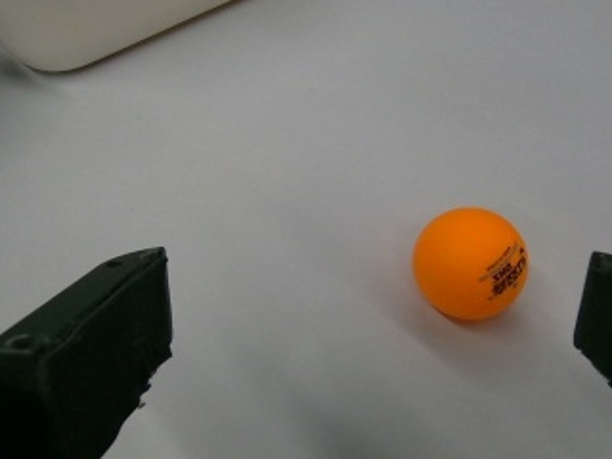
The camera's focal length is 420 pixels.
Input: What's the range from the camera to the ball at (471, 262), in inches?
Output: 5.1
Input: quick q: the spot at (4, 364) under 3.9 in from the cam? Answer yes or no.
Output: Yes.
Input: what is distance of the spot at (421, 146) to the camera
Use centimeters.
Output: 21.1
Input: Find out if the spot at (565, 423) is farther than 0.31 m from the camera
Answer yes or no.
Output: No.
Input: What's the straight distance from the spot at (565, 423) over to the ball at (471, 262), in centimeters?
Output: 5.9
